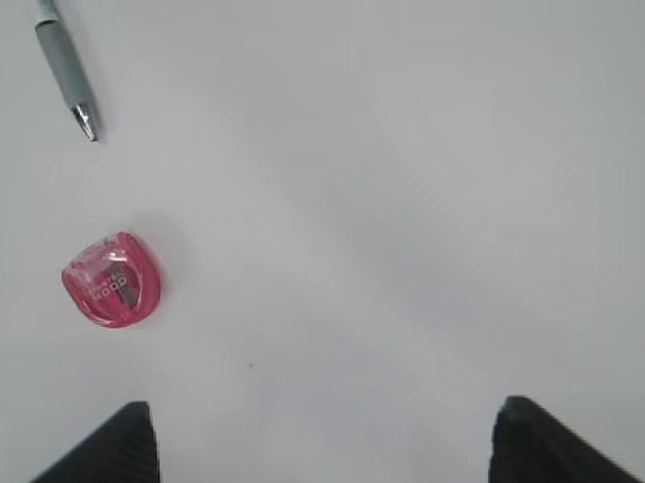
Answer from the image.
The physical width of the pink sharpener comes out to 3.9 centimetres.
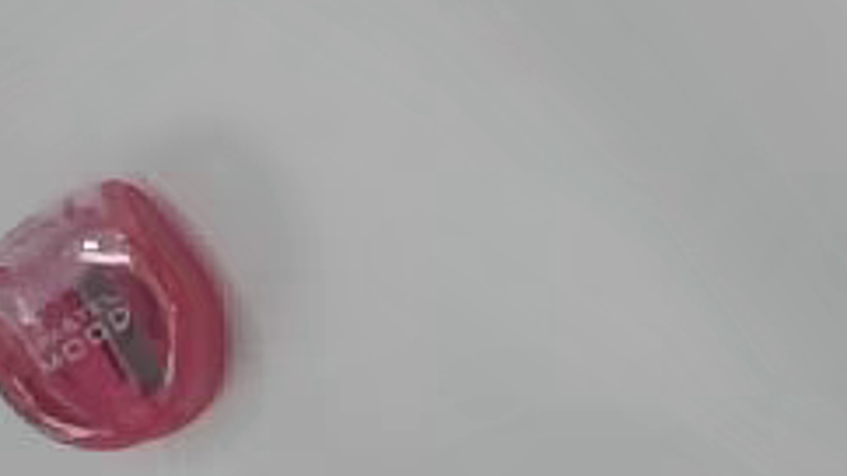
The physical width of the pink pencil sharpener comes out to 3.9 centimetres.
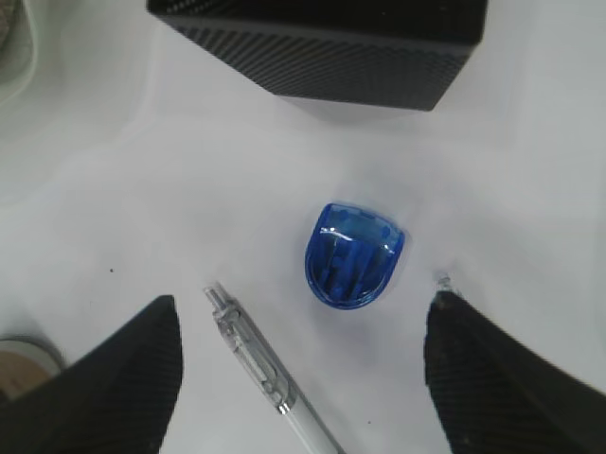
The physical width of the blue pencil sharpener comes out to 3.6 centimetres.
